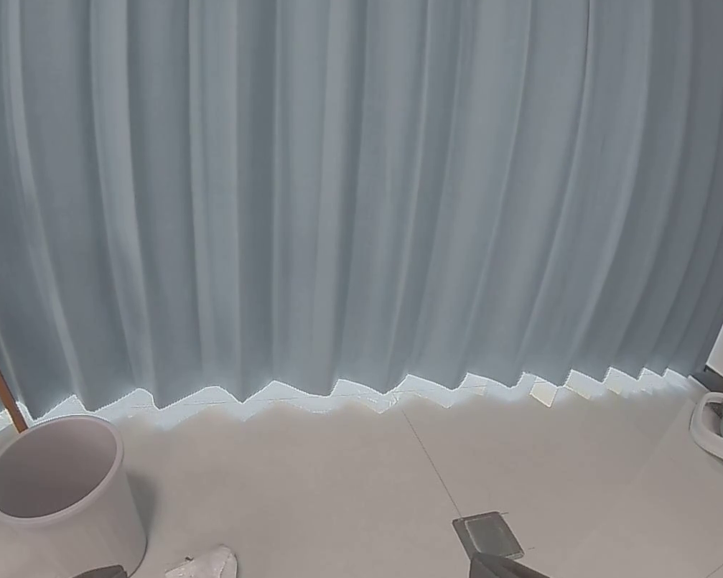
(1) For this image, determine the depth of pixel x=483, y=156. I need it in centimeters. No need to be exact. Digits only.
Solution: 88
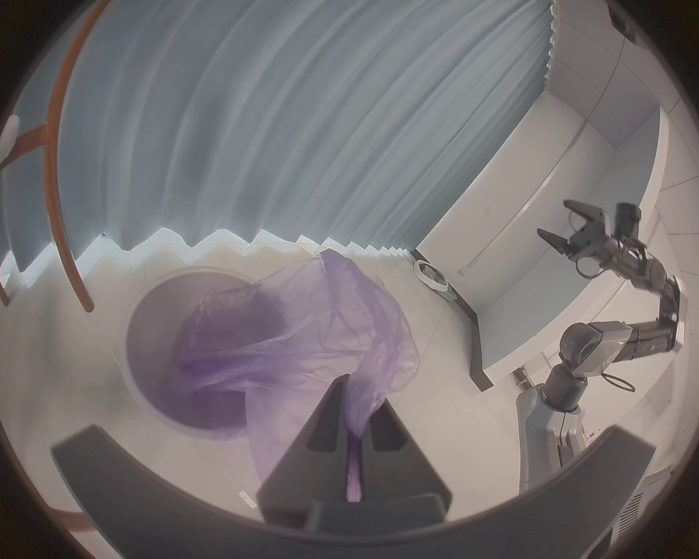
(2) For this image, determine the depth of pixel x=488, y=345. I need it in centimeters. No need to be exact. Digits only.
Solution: 110
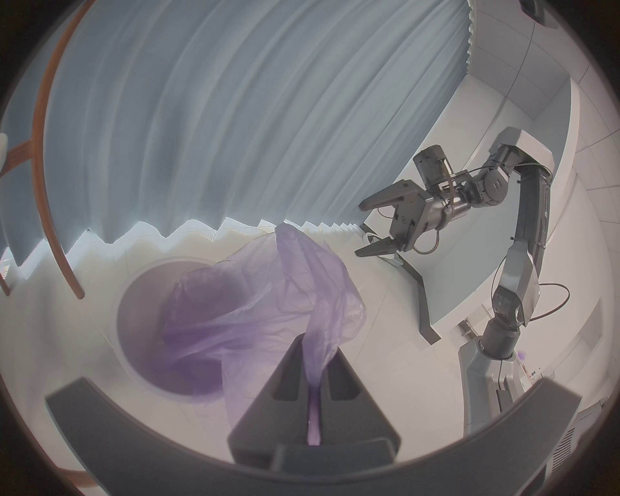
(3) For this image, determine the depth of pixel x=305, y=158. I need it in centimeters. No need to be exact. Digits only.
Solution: 75
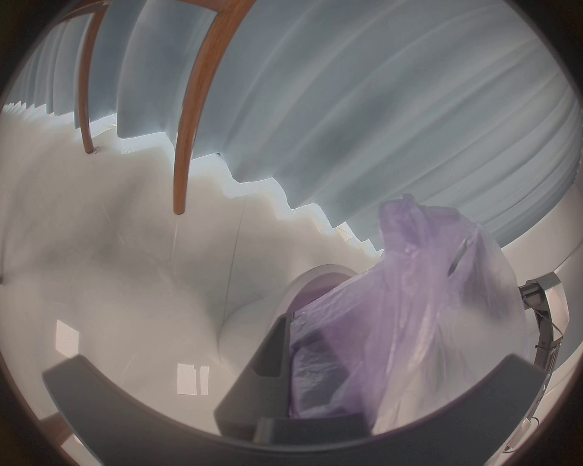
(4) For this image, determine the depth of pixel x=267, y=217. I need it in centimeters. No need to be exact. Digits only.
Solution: 49
